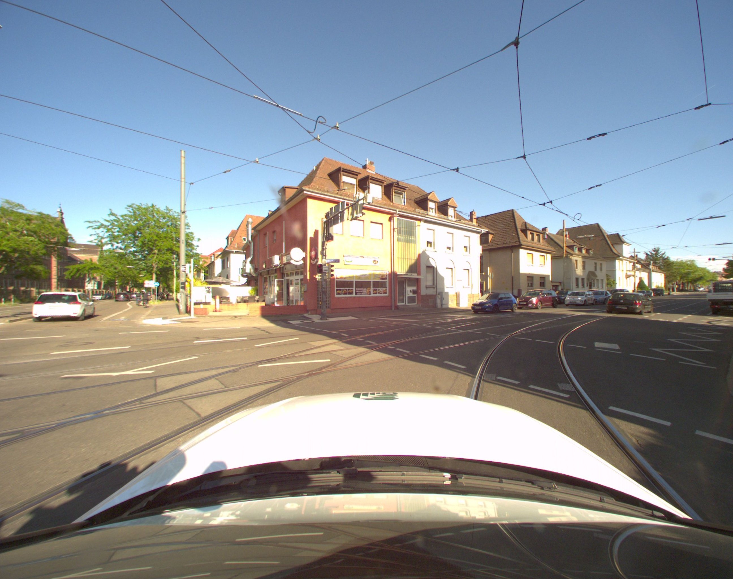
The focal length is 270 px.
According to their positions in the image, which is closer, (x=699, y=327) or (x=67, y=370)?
(x=67, y=370)

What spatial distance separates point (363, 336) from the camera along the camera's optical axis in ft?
30.2

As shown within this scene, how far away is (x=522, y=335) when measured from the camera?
353 inches

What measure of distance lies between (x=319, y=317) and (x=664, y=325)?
52.5 ft

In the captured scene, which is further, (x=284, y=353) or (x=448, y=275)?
(x=448, y=275)

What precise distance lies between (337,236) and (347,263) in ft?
6.17

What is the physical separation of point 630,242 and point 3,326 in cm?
9087

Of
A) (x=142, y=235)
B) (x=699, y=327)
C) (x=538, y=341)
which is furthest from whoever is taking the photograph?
(x=142, y=235)

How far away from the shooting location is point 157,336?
396 inches

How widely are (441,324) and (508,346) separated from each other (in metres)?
4.99

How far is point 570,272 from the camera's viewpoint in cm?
4295

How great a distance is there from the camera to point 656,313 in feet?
55.5

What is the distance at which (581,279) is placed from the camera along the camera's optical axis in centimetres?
4479

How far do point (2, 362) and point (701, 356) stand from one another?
53.2 ft

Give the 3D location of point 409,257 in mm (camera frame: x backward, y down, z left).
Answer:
(-22163, -2428, -3056)

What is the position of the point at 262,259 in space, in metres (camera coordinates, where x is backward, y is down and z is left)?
(-25.33, -2.59, 10.06)

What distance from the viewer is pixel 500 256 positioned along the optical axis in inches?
1381

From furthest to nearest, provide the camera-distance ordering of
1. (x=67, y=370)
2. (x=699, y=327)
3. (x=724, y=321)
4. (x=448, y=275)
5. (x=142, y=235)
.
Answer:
(x=142, y=235) > (x=448, y=275) > (x=724, y=321) > (x=699, y=327) > (x=67, y=370)

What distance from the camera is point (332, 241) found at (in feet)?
51.6

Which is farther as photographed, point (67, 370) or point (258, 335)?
point (258, 335)

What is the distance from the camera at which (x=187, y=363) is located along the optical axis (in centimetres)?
595

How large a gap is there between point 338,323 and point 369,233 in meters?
8.42

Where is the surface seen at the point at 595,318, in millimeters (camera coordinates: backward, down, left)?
(-14394, 1577, -11743)
